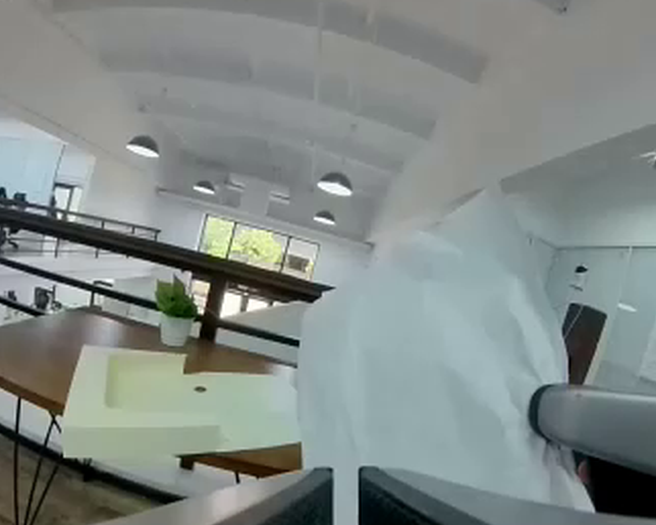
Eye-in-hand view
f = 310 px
Question: Which is the more faraway one, the spot at (551, 110) or the spot at (147, 176)?
Answer: The spot at (147, 176)

Question: How far is the spot at (555, 112) from me, looking through this camera? Round it. Spell it out.
Answer: One hundred eighty-three centimetres

Question: Distance of the spot at (153, 145) from the lens? Round it. Spell it out.
Answer: Four hundred thirty centimetres

Question: How far is the spot at (300, 47) from where the picture was taken? Round it. Spell it out.
Answer: Three hundred forty-five centimetres

Question: depth from camera for the spot at (414, 485)
Round it. Spell it out.
Answer: Eight centimetres

Question: What's the distance to the spot at (200, 119) from the camera position? Round it. Spell it out.
Answer: Five hundred thirty centimetres

Question: How much is the distance from the spot at (300, 47) to the spot at (414, 485)? Round it. Spell it out.
Answer: Four hundred thirty centimetres

